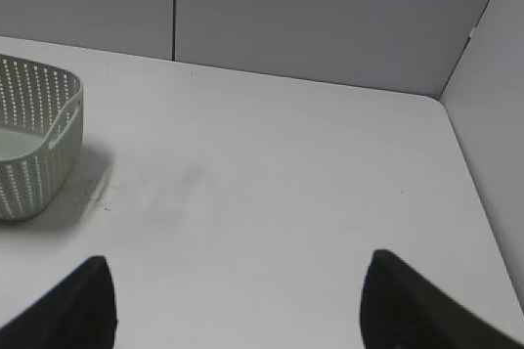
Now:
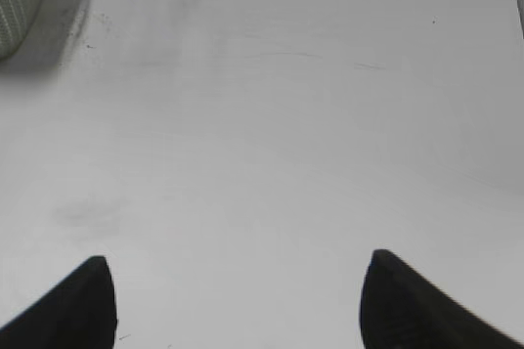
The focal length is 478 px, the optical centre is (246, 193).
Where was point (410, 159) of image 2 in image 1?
hidden
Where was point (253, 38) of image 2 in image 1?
[250, 204]
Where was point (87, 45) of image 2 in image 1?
[105, 208]
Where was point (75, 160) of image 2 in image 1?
hidden
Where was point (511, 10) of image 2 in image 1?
[468, 185]
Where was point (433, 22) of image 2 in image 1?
[403, 194]
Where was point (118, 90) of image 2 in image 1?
[129, 245]
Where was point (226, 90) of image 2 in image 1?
[226, 245]
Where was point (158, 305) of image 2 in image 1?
out of view
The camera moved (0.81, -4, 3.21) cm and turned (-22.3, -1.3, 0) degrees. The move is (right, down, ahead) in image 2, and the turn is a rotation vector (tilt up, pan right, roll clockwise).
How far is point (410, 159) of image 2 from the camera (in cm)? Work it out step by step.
In image 1: hidden, so can't triangulate
Depth ≈ 41.2 cm
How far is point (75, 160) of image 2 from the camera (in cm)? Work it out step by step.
In image 1: hidden, so can't triangulate
Depth ≈ 38.0 cm
